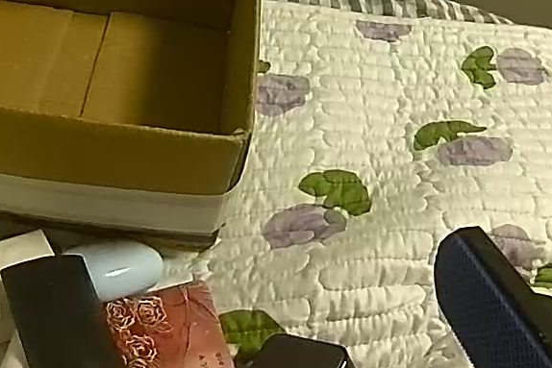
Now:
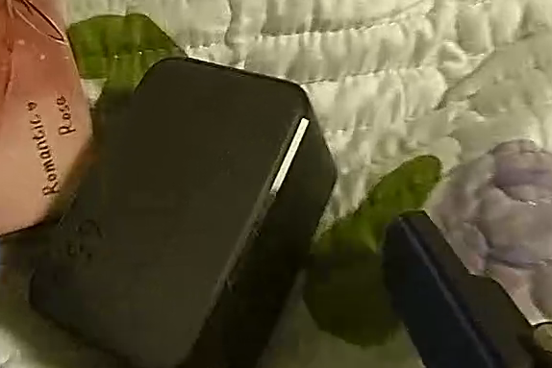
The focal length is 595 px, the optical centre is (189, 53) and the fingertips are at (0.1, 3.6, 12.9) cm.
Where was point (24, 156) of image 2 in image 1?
out of view
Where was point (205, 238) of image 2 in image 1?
out of view
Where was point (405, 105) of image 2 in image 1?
[406, 355]
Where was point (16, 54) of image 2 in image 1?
[192, 330]
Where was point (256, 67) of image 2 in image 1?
[323, 338]
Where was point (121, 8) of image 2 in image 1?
[249, 306]
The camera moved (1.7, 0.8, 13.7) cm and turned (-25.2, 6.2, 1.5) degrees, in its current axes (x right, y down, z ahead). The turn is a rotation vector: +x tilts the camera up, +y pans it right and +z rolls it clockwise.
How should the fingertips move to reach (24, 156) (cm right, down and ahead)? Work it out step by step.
Match in image 1: out of view, so can't triangulate
Estimated depth ≈ 13.6 cm
Right of the camera ≈ -3.9 cm
Down from the camera ≈ 2.5 cm
From the fingertips = (right, down, depth) − fingertips = (-3.9, 2.5, 13.6) − (0.1, 3.6, 12.9) = (-4.0, -1.1, 0.7) cm
Would closing now pinch that exact spot? maybe
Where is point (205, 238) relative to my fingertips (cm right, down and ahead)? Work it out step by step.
Match in image 1: out of view, so can't triangulate
Estimated depth ≈ 10.7 cm
Right of the camera ≈ 0.3 cm
Down from the camera ≈ 3.5 cm
From the fingertips = (right, down, depth) − fingertips = (0.3, 3.5, 10.7) − (0.1, 3.6, 12.9) = (0.2, -0.1, -2.2) cm
Would closing now pinch that exact spot? yes
